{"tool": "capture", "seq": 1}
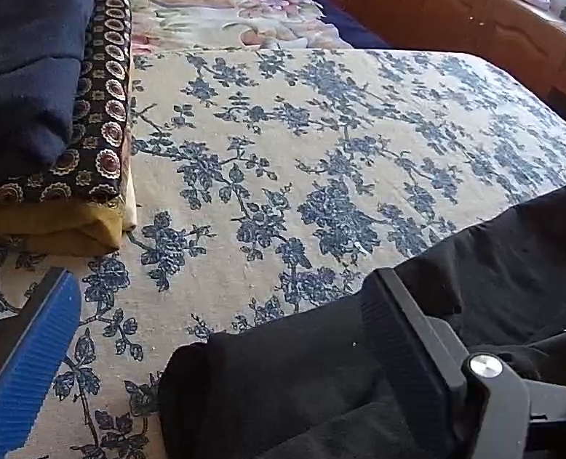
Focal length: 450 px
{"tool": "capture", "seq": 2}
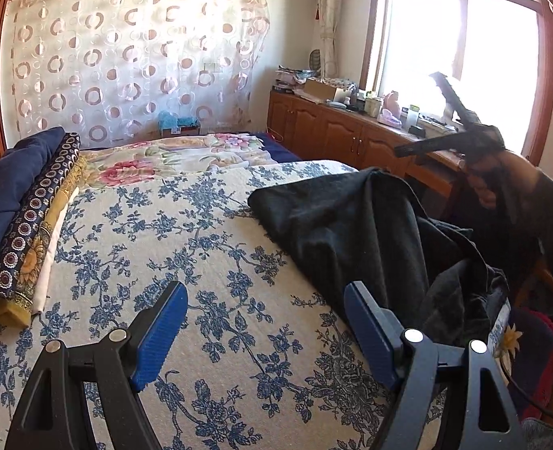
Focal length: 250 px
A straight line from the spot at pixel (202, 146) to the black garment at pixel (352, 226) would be 1118 mm long.
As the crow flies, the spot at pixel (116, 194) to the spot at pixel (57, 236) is 118 mm.
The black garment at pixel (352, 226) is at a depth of 297 mm.
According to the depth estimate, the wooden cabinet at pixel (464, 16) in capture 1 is 1487 mm from the camera.
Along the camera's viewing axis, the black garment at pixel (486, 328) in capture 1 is 238 mm out.
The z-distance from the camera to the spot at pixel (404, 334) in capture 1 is 91 mm.
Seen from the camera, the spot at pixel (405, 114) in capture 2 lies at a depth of 1402 mm.
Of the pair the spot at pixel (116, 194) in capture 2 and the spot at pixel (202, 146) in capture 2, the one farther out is the spot at pixel (202, 146) in capture 2.
